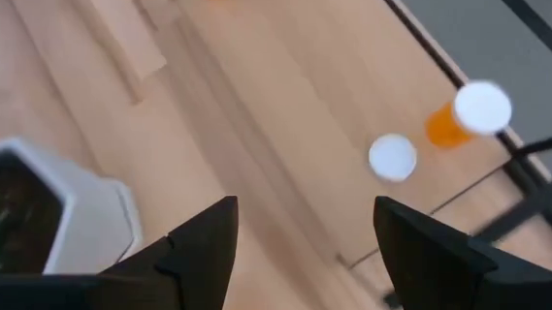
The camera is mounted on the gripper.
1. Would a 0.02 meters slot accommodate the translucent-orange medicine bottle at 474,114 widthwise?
no
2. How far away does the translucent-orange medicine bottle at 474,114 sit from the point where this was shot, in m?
0.254 meters
